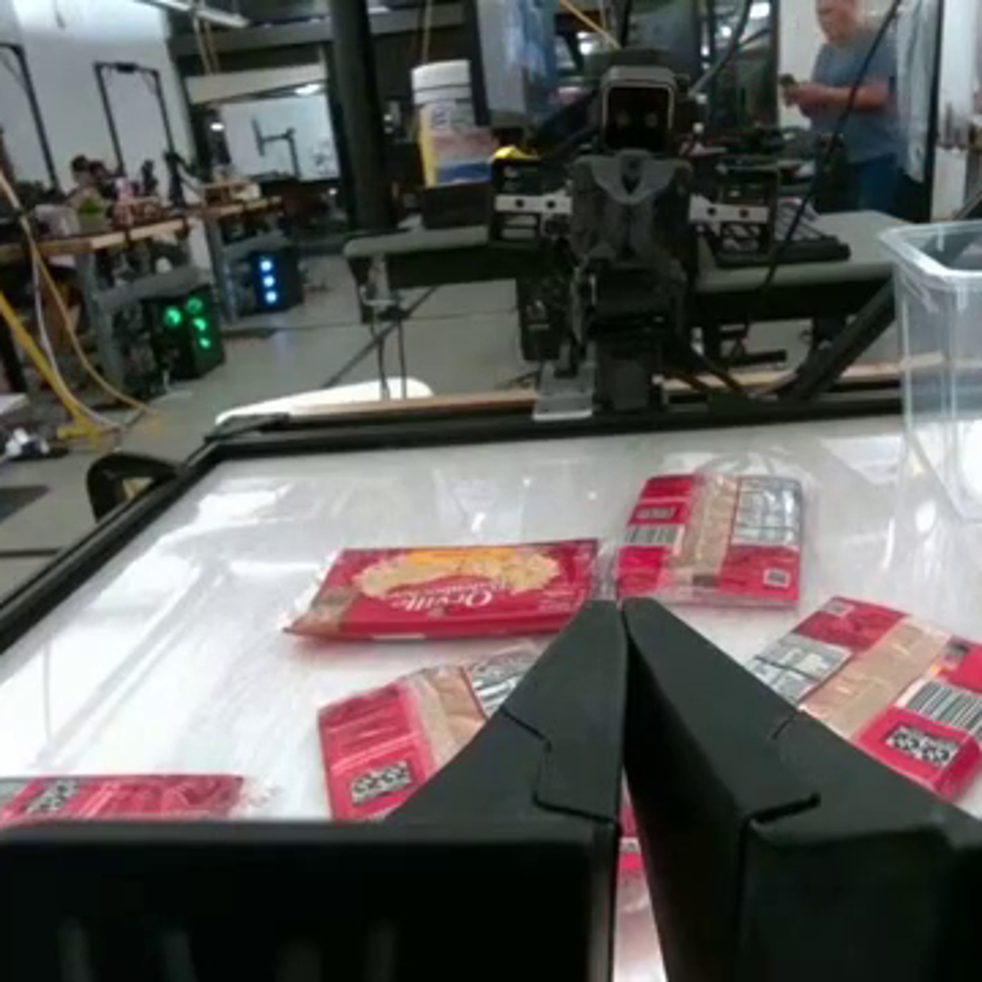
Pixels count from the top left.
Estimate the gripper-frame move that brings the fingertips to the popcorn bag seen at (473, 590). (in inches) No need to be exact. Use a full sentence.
Go 2 in to the left, 6 in down and 13 in forward.
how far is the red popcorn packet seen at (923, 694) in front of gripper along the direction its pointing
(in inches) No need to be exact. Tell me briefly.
8 in more.
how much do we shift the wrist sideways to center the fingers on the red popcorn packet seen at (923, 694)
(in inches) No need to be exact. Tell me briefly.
Something like 6 in to the right.
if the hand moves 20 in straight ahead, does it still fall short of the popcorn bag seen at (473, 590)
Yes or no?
No.
